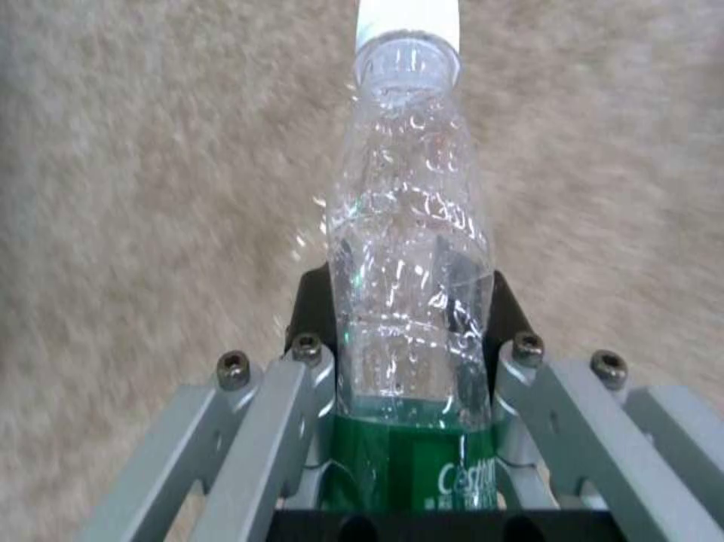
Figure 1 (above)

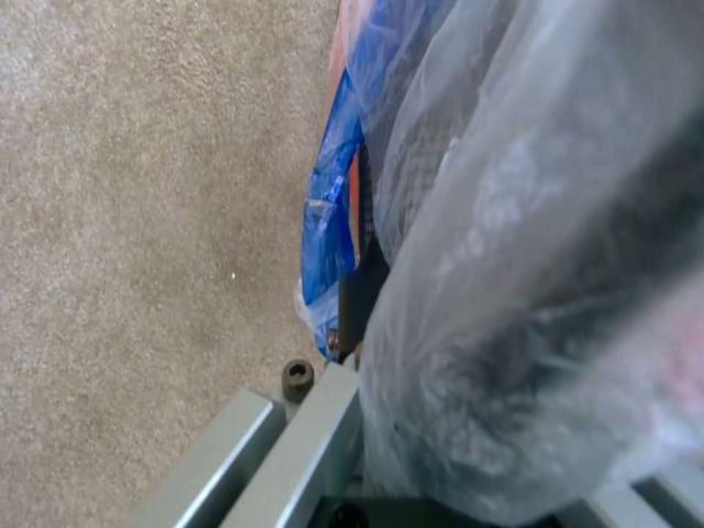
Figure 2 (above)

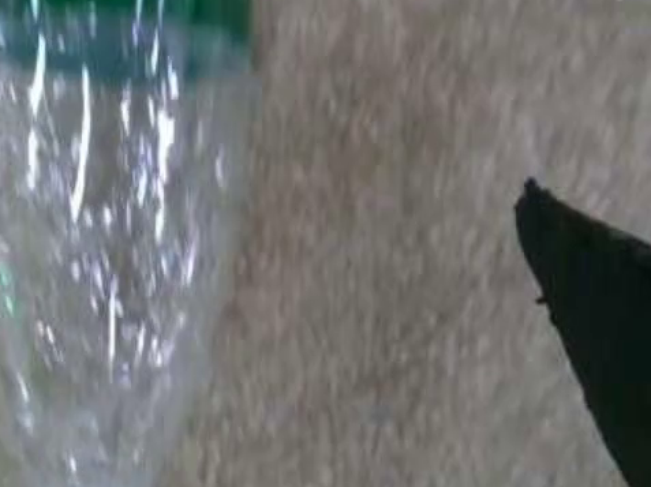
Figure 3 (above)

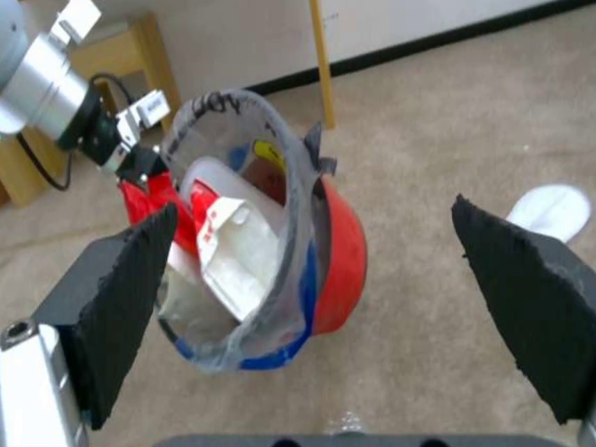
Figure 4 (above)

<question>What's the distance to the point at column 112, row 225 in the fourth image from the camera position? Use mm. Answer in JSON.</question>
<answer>{"value_mm": 1083}</answer>
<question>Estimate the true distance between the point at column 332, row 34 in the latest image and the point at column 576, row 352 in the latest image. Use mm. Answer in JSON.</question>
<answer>{"value_mm": 1486}</answer>
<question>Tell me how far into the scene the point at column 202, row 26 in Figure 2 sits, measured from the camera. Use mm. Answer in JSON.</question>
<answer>{"value_mm": 294}</answer>
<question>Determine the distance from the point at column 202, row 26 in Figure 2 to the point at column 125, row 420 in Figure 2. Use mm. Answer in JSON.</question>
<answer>{"value_mm": 252}</answer>
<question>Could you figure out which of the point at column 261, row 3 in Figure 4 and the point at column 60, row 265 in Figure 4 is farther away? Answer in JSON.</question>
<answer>{"value": "point at column 261, row 3 in Figure 4"}</answer>
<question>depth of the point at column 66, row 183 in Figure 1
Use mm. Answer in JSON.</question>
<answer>{"value_mm": 204}</answer>
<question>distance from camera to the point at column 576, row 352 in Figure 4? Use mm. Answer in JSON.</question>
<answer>{"value_mm": 77}</answer>
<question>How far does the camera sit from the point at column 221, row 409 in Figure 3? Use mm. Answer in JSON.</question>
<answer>{"value_mm": 166}</answer>
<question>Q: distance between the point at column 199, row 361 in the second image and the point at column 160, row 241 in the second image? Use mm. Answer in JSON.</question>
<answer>{"value_mm": 82}</answer>
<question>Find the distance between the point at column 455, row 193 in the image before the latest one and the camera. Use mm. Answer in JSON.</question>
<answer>{"value_mm": 159}</answer>
